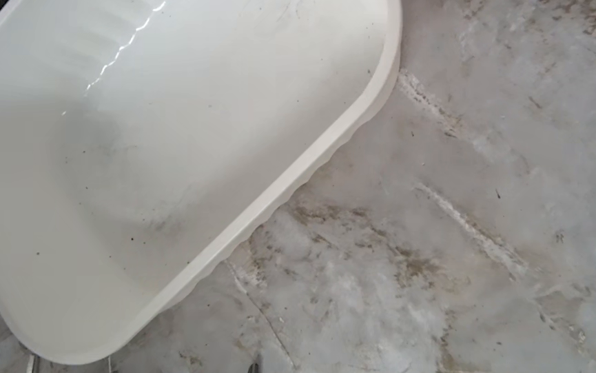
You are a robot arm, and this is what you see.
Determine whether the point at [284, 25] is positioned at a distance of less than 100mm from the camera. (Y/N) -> N.
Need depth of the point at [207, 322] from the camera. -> 296mm.
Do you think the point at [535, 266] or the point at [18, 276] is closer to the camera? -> The point at [535, 266].
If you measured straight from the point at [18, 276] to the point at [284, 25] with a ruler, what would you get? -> 189mm.
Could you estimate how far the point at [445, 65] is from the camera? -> 239mm.
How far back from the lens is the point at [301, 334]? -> 272mm.
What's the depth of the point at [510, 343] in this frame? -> 227mm.
